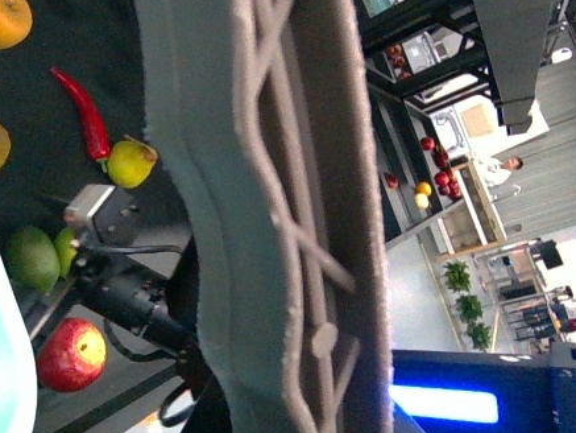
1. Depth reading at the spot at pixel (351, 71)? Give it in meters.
0.065m.
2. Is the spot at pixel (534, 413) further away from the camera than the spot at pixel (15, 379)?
Yes.
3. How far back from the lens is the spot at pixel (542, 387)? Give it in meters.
0.289m.
